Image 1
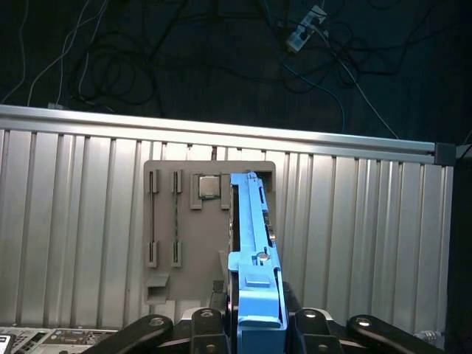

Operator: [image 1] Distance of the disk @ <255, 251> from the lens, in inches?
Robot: About 5.4 in
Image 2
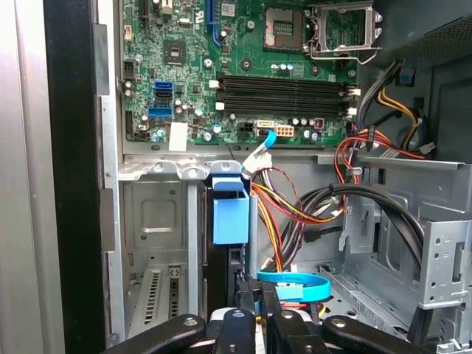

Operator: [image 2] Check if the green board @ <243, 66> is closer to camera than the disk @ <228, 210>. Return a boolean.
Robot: False
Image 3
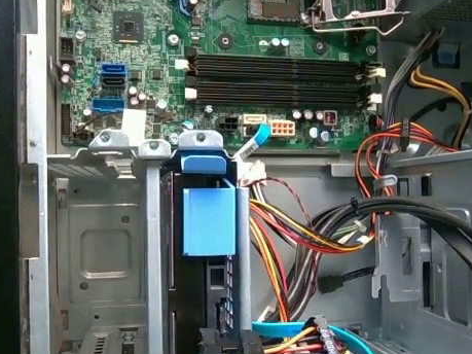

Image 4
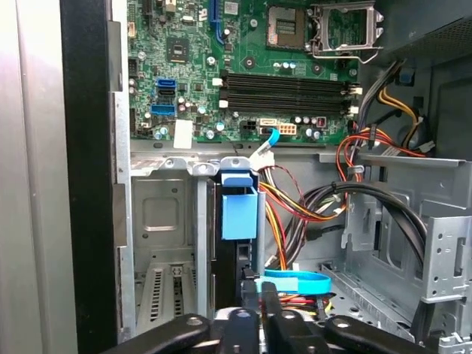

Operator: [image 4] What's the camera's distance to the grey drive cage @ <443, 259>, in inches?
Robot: About 7.9 in
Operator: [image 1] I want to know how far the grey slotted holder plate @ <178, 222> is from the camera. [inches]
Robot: About 17.8 in
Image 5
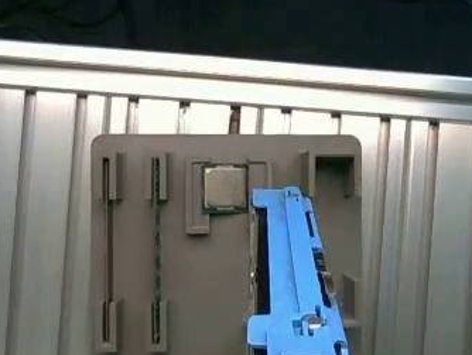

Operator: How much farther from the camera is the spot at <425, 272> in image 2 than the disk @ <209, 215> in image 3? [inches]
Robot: 1.4 in
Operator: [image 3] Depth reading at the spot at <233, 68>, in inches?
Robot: About 11.9 in
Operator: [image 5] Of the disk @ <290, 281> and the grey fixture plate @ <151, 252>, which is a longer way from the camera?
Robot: The grey fixture plate
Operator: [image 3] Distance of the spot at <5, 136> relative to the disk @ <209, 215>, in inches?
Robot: About 3.0 in
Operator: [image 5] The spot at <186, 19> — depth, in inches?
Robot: About 49.9 in
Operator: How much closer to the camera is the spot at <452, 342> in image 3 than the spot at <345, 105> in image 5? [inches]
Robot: 7.0 in
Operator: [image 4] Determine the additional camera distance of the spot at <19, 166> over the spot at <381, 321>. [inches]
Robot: About 1.6 in
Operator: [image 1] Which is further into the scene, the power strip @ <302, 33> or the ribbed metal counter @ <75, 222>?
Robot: The power strip
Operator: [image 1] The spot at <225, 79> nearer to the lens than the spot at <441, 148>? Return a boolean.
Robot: False
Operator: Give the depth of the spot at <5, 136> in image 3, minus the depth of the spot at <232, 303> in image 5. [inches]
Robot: -12.0 in
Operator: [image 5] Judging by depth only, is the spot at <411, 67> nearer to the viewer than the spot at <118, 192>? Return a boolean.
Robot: False
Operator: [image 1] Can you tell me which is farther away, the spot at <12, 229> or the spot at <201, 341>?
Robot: The spot at <12, 229>
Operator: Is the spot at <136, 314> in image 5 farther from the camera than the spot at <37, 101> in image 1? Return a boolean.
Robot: False
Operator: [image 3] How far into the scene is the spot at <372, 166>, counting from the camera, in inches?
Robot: About 13.0 in
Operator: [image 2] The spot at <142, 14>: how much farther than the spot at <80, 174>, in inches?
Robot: About 5.2 in
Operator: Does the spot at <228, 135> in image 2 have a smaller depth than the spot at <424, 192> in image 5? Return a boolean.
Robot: True
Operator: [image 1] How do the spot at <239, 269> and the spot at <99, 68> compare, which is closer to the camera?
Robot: The spot at <239, 269>
